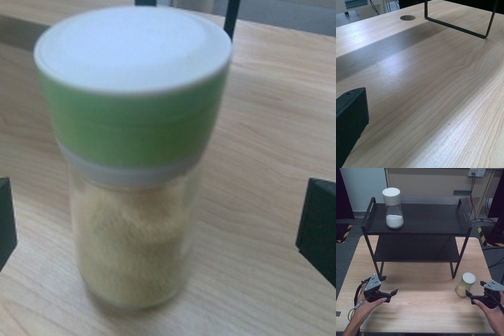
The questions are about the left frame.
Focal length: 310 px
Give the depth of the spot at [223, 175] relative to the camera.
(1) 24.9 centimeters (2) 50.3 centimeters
1
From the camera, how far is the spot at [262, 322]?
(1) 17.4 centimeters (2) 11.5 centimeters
1
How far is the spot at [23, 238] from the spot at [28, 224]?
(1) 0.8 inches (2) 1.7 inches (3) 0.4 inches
3
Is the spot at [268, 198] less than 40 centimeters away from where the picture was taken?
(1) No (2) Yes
2
